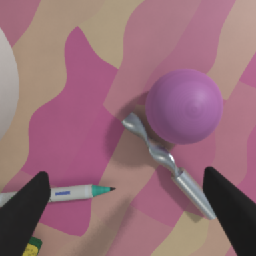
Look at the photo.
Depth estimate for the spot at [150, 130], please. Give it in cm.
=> 13.6 centimetres
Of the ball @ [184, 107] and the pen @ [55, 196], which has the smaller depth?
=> the ball
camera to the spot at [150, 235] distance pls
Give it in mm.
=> 146 millimetres
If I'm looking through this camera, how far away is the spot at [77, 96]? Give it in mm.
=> 133 millimetres
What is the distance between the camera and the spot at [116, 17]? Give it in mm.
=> 127 millimetres
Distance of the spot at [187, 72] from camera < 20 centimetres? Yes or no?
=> yes
